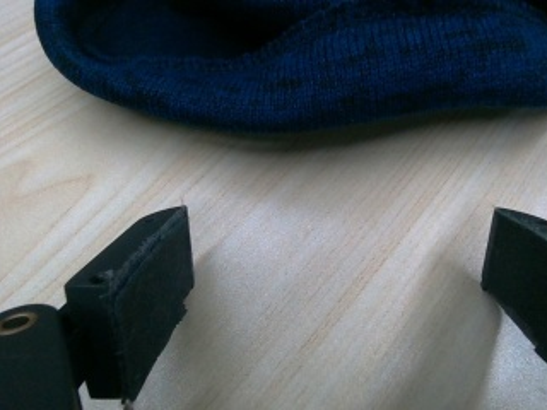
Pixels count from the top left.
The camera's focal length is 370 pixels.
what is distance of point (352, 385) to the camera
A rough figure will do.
0.10 m

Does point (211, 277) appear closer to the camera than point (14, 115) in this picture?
yes

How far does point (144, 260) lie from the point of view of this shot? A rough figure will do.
0.07 m

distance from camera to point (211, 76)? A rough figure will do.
0.11 m

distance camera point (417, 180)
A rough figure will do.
0.12 m

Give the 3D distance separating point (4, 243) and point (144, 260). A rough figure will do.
0.08 m

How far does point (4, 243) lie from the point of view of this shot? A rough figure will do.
0.12 m

